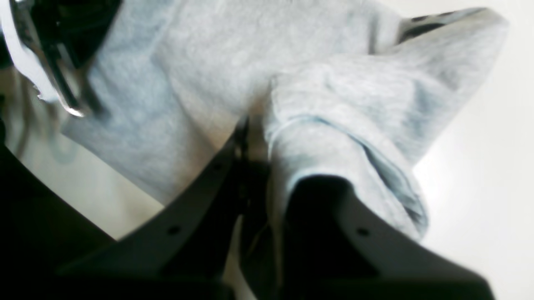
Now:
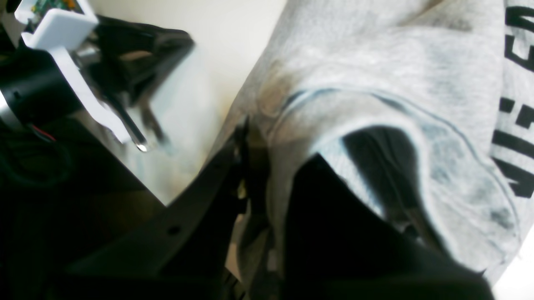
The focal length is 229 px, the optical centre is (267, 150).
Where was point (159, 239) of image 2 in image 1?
on the gripper
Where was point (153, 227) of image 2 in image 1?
on the gripper
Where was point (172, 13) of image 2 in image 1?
out of view
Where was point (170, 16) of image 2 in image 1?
out of view
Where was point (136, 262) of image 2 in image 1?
on the gripper
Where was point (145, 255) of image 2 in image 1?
on the gripper
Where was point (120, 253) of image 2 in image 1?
on the gripper
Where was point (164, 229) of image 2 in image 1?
on the gripper
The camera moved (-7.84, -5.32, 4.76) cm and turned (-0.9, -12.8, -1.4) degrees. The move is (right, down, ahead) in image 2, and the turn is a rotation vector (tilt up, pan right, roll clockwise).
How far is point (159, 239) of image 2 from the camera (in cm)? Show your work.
Match in image 1: it moves with the camera, so can't triangulate
Estimated depth ≈ 5.5 cm
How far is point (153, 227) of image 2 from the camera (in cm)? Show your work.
Match in image 1: it moves with the camera, so can't triangulate
Estimated depth ≈ 5.9 cm
